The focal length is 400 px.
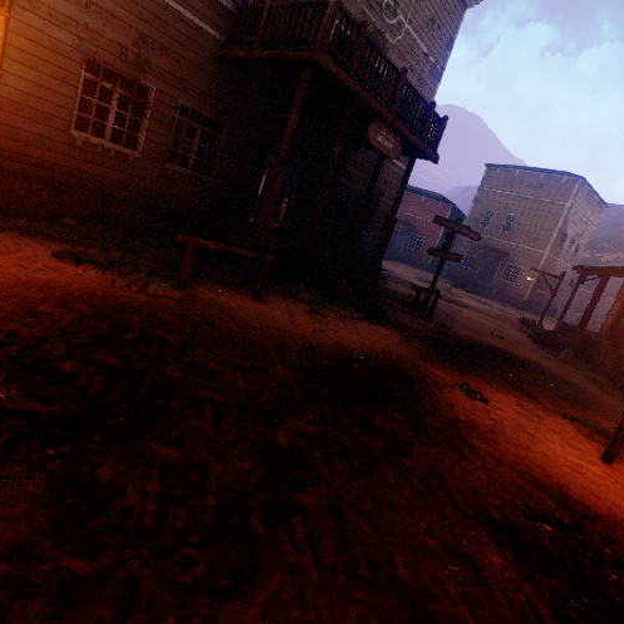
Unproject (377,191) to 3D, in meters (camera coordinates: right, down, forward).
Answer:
(2.69, -4.92, 16.27)

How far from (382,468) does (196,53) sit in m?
9.71

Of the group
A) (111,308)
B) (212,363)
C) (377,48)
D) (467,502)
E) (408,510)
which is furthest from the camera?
(377,48)

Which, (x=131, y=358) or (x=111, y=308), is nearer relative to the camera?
(x=131, y=358)

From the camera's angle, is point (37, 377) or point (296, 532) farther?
point (37, 377)

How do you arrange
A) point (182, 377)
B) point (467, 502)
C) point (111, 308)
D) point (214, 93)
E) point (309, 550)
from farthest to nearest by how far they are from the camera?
point (214, 93), point (111, 308), point (182, 377), point (467, 502), point (309, 550)

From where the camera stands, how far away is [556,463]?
4925 mm

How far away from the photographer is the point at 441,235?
38551 mm

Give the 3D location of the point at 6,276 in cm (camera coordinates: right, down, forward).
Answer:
(-371, -43, 506)

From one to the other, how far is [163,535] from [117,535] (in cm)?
24

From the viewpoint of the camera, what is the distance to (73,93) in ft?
25.8

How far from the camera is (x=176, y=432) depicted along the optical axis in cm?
318

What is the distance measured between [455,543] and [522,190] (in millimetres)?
36876

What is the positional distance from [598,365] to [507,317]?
10193 mm

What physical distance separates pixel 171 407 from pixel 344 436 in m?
1.63

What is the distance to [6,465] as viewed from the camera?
2.42 m

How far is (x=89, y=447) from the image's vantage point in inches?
108

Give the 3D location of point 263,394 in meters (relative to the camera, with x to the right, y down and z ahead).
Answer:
(-0.50, 0.87, 4.23)

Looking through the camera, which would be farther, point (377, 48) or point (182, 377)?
point (377, 48)

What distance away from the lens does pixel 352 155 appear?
14.3 m

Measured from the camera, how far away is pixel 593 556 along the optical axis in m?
3.34

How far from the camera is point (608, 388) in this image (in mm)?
10603

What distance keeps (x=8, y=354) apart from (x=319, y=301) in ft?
22.0
